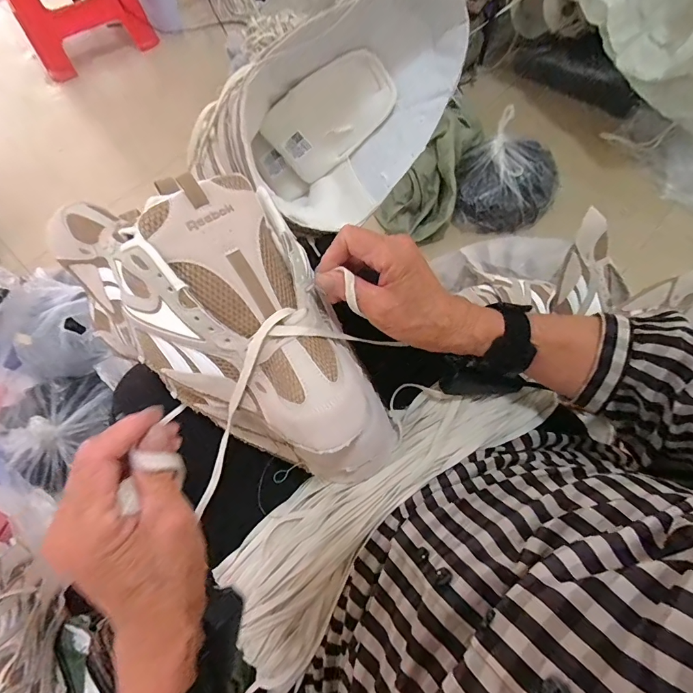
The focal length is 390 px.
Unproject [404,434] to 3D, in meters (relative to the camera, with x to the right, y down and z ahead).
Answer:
(0.058, 0.088, 0.394)

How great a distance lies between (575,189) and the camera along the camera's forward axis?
3.643 feet

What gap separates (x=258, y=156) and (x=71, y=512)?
14.99 inches

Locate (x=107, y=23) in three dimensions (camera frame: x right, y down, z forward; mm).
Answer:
(-906, -1228, 1496)

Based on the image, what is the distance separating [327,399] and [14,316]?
1050 millimetres

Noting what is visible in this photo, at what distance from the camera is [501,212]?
0.979 m

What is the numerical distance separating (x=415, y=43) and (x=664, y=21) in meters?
0.799

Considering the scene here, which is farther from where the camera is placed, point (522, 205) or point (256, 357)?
point (522, 205)

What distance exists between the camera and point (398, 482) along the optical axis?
359 mm

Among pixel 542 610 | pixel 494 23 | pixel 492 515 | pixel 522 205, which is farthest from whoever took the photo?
pixel 494 23

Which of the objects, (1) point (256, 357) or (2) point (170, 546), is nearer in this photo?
(2) point (170, 546)

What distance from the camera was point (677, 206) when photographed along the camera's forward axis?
0.974 m

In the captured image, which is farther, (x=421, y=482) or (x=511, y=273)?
(x=511, y=273)

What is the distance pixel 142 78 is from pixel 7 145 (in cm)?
58.1

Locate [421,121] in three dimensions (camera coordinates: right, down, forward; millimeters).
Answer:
(76, -227, 397)

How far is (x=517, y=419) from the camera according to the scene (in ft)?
1.214

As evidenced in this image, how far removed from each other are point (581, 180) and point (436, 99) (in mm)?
934

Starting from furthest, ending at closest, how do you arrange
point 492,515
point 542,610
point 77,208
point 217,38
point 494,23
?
point 217,38 > point 494,23 > point 77,208 > point 492,515 > point 542,610

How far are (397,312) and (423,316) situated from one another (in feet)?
0.068

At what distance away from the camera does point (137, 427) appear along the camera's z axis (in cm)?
22.0

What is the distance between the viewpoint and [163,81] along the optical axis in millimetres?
1642

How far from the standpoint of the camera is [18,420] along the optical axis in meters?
0.804

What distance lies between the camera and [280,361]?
0.944 feet
